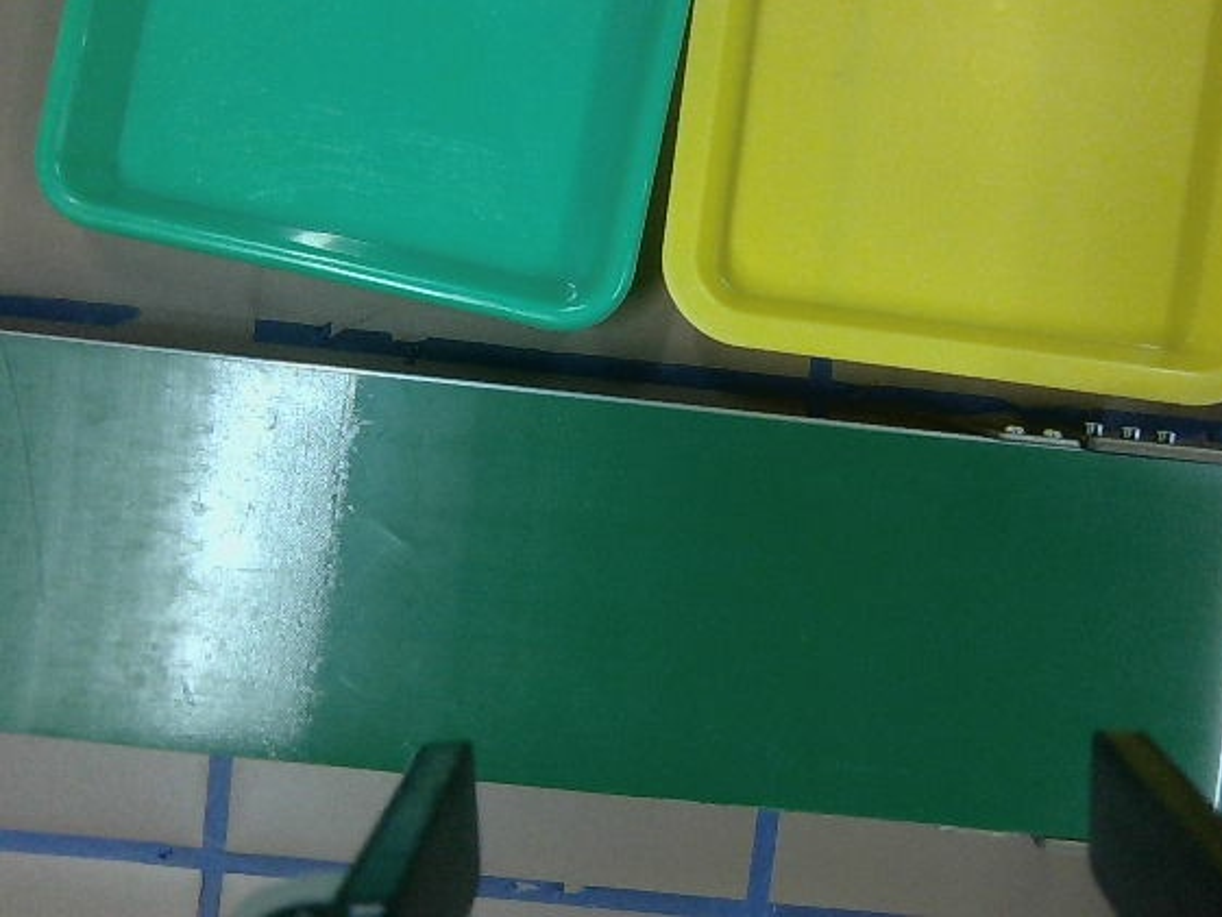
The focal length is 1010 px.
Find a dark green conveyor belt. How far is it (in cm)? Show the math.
Position in the image: (301, 563)
Endpoints: (594, 790), (635, 405)
Span in pixels = sqrt((635 - 594)^2 + (790 - 405)^2) = 387 px
Actual span ≈ 14.6 cm
Distance = focal length * actual span / span in pixels = 1010 * 14.6 / 387 = 38.1 cm
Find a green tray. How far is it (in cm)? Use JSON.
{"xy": [395, 83], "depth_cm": 43.5}
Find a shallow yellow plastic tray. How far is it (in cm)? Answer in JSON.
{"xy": [998, 109], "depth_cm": 44.2}
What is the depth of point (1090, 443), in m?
0.38
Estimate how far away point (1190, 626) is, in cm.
38.4
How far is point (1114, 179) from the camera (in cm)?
44.4
